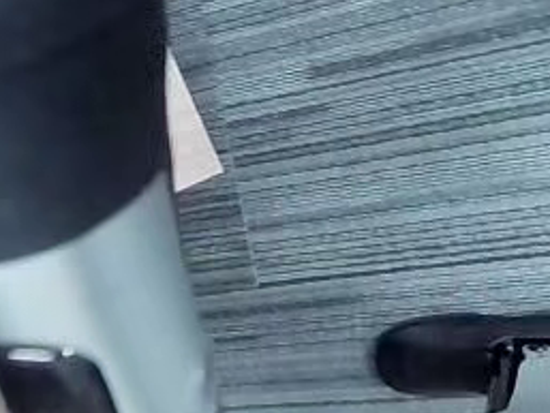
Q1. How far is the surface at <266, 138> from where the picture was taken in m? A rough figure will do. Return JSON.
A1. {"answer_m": 0.63}

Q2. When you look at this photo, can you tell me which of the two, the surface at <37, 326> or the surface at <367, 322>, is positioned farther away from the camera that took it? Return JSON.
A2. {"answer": "surface at <367, 322>"}

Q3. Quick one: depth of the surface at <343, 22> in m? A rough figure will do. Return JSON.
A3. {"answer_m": 0.59}

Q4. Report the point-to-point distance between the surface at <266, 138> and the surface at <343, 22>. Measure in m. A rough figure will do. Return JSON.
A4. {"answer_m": 0.13}

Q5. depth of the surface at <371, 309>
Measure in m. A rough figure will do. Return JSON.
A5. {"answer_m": 0.64}

